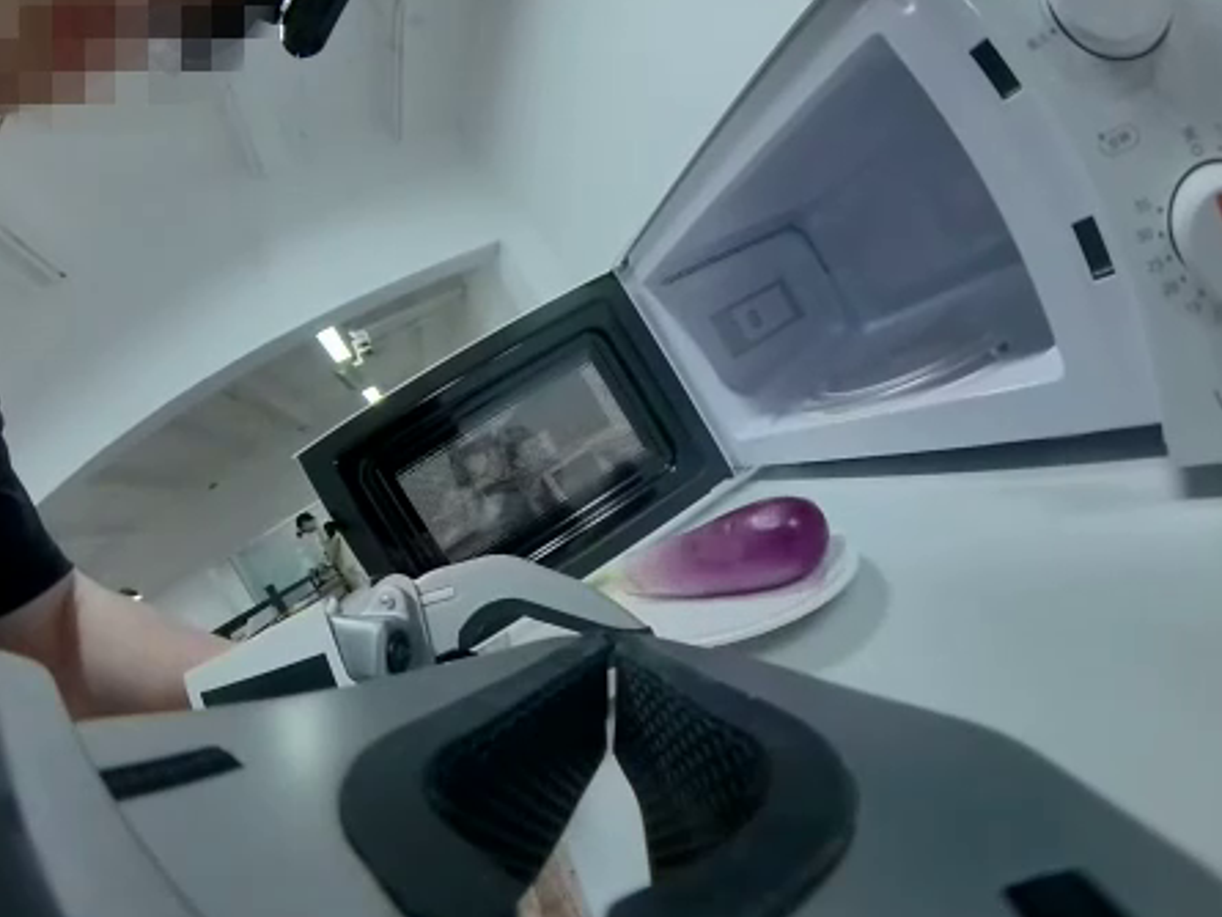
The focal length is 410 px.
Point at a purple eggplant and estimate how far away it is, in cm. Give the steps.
Pixel: (756, 547)
Edges: (712, 520), (736, 593)
Span in the image = sqrt((736 - 712)^2 + (593 - 520)^2) = 77 px
True span ≈ 4.2 cm
Distance = focal length * true span / span in the image = 410 * 4.2 / 77 = 22.4 cm
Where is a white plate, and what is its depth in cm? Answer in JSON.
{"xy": [800, 597], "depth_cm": 18.8}
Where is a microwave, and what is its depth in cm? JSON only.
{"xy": [849, 259], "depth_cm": 44.7}
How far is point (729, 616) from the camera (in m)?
0.203
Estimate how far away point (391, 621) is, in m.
0.148
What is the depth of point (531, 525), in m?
0.381
